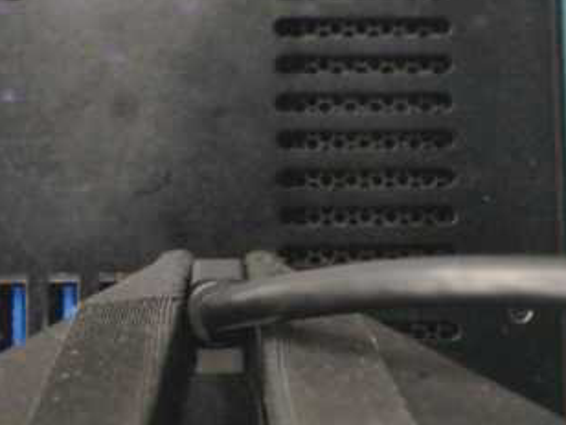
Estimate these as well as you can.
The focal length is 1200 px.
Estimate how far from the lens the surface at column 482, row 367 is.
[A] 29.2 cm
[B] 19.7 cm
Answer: B
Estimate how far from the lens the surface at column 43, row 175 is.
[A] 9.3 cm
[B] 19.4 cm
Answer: B
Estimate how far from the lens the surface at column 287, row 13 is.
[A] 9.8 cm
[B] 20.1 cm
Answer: B
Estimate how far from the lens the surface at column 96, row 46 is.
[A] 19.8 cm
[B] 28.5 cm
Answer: A
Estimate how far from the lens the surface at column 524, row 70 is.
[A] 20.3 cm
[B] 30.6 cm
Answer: A
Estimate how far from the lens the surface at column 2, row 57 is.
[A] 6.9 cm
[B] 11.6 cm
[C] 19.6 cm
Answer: C
